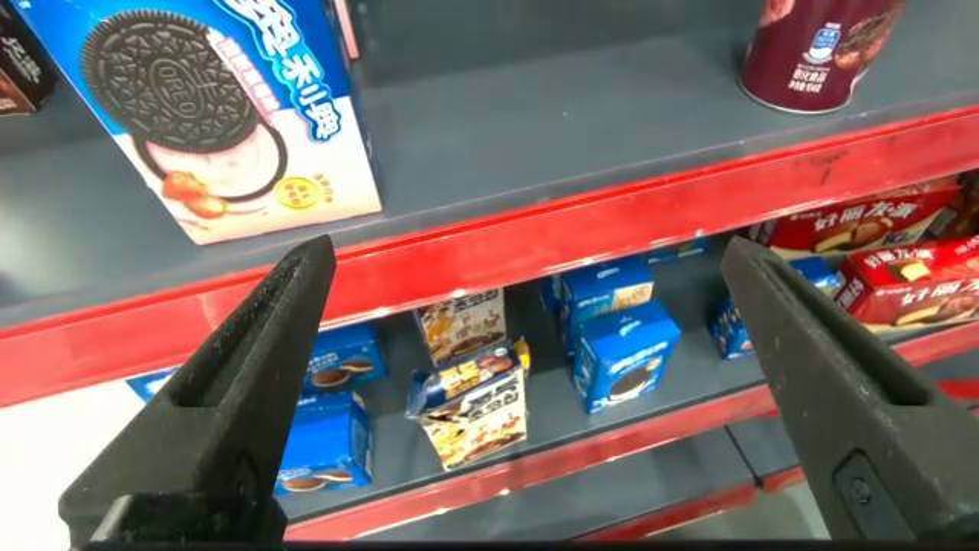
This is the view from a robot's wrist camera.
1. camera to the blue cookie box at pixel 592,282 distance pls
21.8 inches
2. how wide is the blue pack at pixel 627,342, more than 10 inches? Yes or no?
no
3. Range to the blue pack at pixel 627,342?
20.3 inches
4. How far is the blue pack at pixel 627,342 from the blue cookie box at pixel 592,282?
3.1 inches
